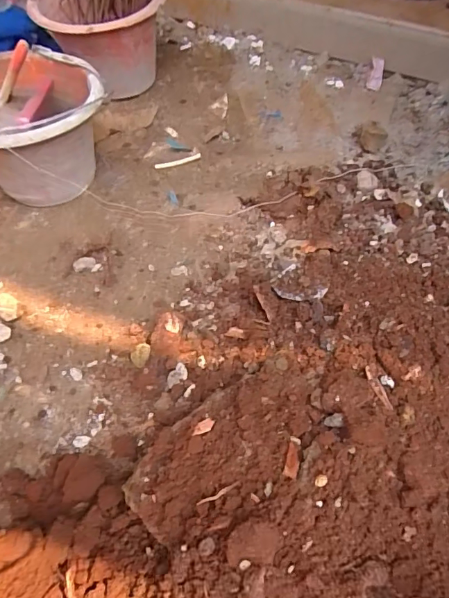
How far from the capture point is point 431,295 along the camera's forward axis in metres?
0.56

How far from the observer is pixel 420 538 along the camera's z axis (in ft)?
1.22

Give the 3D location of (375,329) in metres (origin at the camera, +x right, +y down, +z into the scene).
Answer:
(0.172, 0.035, 0.487)

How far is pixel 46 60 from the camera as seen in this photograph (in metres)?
0.77

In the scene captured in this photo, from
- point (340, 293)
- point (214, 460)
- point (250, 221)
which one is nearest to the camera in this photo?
point (214, 460)

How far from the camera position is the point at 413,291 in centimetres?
56.0

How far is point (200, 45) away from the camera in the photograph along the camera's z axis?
3.360 ft

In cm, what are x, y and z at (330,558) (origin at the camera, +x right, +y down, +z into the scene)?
(8.4, 20.3, 33.5)

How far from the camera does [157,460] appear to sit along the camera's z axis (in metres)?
0.44

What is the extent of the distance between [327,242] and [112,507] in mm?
442

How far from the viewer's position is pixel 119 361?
61.3cm

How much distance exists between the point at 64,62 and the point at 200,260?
1.299 ft

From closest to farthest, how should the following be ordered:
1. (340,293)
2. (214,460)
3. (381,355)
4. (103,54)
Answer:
1. (214,460)
2. (381,355)
3. (340,293)
4. (103,54)

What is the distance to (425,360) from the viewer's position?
0.47m

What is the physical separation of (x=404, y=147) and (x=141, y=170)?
49.7 centimetres

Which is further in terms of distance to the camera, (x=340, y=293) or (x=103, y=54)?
(x=103, y=54)

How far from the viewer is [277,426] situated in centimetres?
42.0

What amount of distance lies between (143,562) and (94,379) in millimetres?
258

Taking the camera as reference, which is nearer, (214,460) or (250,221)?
(214,460)

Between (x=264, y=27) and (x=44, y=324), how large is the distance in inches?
31.11

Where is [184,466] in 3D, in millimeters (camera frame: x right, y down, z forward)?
(-36, 160, 422)

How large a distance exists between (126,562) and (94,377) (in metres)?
0.25

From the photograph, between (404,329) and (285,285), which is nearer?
(404,329)
